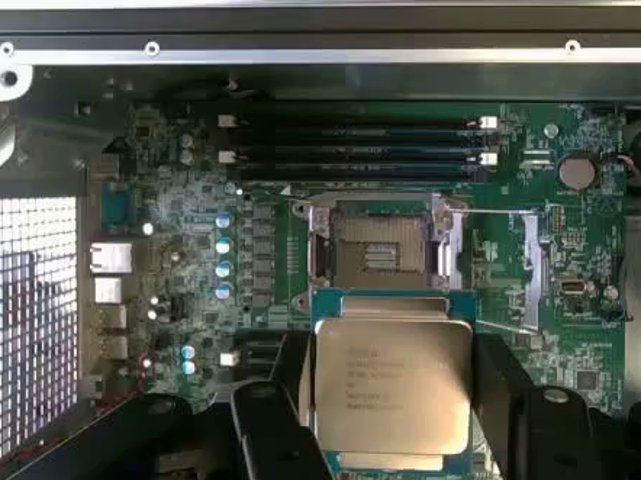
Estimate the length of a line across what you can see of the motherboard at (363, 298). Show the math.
Physical size ≈ 28.9 cm
Edges: (121, 296), (622, 302)
Apparent size = √((622 - 121)² + (302 - 296)²) = 501 px
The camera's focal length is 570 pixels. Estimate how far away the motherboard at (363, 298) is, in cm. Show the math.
Depth = focal length × physical size / apparent size = 570 × 28.9 / 501 = 32.9 cm
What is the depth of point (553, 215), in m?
0.332
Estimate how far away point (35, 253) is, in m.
0.264
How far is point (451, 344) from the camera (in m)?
0.138
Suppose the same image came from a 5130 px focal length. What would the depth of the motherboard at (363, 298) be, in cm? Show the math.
Depth = focal length × physical size / apparent size = 5130 × 28.9 / 501 = 295.9 cm
